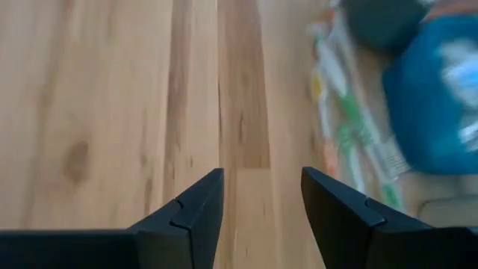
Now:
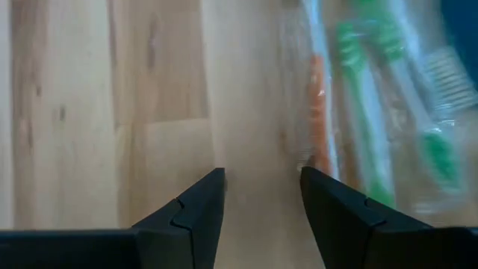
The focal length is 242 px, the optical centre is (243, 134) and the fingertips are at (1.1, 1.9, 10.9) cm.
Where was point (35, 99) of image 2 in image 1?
[177, 153]
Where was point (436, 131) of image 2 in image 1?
[388, 182]
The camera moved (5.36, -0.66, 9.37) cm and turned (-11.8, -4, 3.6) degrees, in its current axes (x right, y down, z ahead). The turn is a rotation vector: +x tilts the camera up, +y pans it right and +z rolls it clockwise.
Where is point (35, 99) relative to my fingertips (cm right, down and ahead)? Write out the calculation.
Match in image 1: (177, 153)
Lens distortion: small
With the camera's turn undone = (177, 153) rotated by (11.8, 4, -3.6) degrees = (194, 107)
Disparity in x = 194 − 35 = 159 px
Pixels from centre = 194 − 243 = -49 px
Depth = (focal length × move right − pixels from centre × move ahead) / disparity = (242 × 5.36 − (-49) × 9.37) / 159 = (1297.12 − (-459.13)) / 159 = 1756.25 / 159 = 11.0 cm
Right of the camera ≈ -9.6 cm
Down from the camera ≈ -1.6 cm
From the fingertips = (right, down, depth) − fingertips = (-9.6, -1.6, 11.0) − (1.1, 1.9, 10.9) = (-10.7, -3.5, 0.1) cm
Would closing now pinch that exact spot? no
